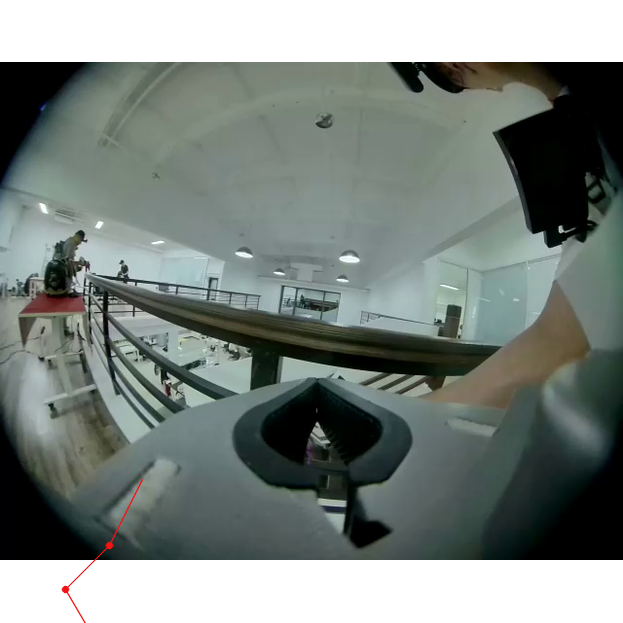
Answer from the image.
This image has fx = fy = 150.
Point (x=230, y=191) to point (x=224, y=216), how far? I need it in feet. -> 4.3 feet
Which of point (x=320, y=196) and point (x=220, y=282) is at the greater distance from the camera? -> point (x=220, y=282)
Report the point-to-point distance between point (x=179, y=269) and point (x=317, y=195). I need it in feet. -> 23.6 feet
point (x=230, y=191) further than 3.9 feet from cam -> yep
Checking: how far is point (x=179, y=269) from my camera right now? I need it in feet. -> 18.5 feet
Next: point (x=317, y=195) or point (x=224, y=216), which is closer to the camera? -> point (x=317, y=195)
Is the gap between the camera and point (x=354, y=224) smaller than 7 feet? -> nope
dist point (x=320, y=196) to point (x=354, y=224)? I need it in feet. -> 4.5 feet
